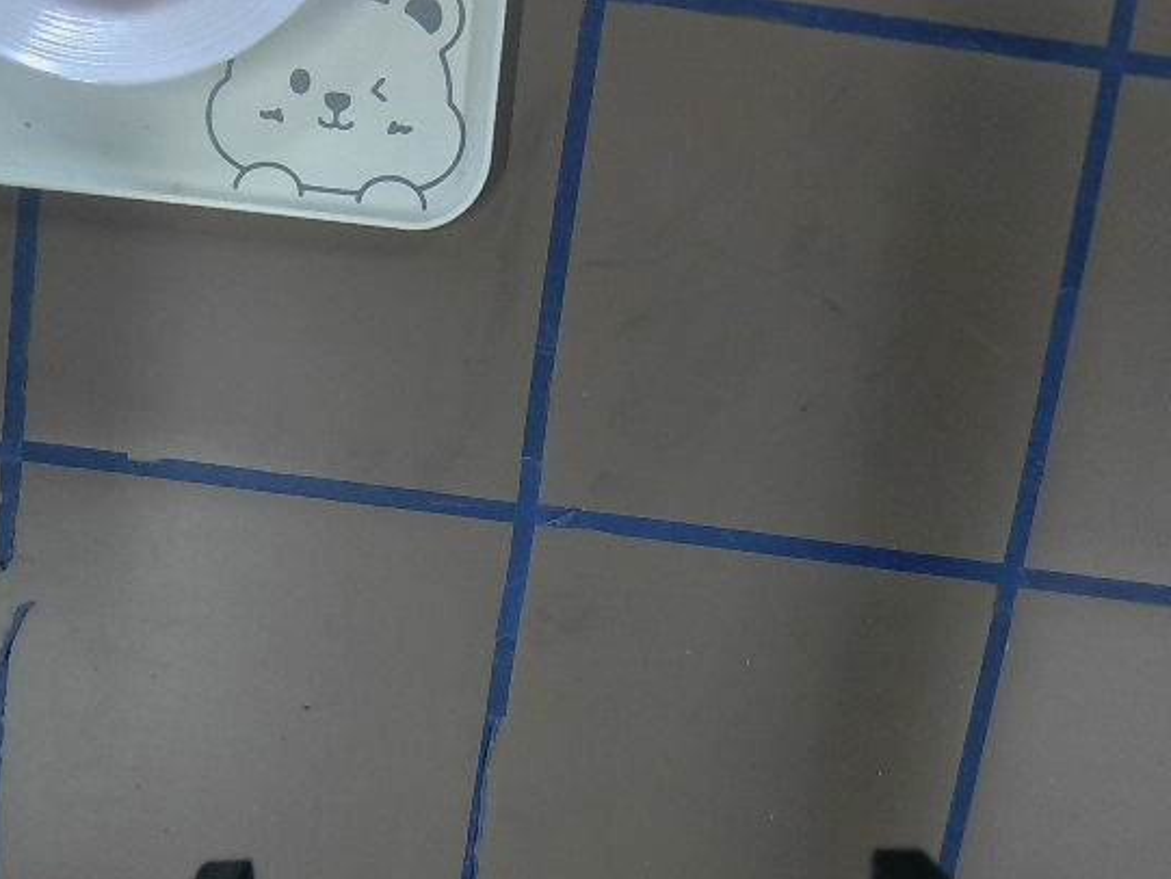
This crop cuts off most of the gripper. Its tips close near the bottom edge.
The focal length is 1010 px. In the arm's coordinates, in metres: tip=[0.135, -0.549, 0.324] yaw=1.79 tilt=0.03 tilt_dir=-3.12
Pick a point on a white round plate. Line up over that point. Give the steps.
White round plate: at (120, 40)
Where the gripper would land: (506, 576)
Error right in the image ≈ -0.167 m
Error up in the image ≈ 0.247 m
Image right, in the arm's axes = (cos(yaw), sin(yaw)) = (cos(1.79), sin(1.79)) = (-0.217, 0.976)
Image up, in the arm's axes = (-sin(yaw), cos(yaw)) = (-0.976, -0.217)
Move = error right × image right + error up × image up = -0.167 × (-0.217, 0.976) + 0.247 × (-0.976, -0.217) = (-0.205, -0.217) m
Goal = tip + move = (0.135, -0.549) + (-0.205, -0.217) = (-0.070, -0.766) m
Length of the move = √((-0.205)² + (-0.217)²) = 0.299 m
Lined up before moving (within 0.02 m)? 0.299 ≥ 0.02, so no
